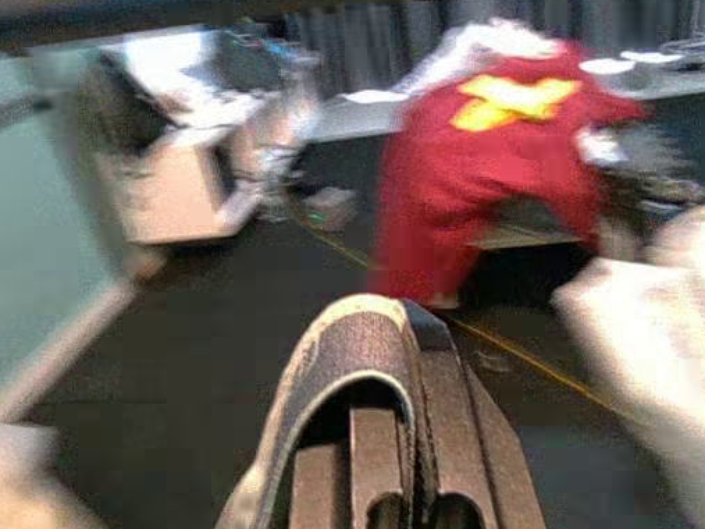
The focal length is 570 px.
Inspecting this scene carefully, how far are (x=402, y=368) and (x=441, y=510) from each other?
0.018m

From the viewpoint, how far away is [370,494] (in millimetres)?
65

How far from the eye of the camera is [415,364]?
0.079 m

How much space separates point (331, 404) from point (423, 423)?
12 millimetres

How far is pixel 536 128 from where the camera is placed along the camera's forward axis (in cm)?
120.1

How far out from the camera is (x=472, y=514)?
67 millimetres

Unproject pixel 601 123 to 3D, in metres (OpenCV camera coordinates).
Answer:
(0.542, -0.308, 1.215)

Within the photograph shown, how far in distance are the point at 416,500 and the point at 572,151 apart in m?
1.160

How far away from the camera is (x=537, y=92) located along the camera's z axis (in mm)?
1282

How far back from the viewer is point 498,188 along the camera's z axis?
112.9cm

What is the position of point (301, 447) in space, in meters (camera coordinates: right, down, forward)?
(-0.006, 0.022, 0.070)

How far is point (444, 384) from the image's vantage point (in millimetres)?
78

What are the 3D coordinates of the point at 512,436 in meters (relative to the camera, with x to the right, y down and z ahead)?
(0.022, 0.023, 0.078)

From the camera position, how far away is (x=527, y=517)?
68mm

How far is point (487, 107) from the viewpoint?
129.3 cm

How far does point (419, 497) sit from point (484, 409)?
0.017 metres

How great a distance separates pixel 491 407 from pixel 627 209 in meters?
1.064
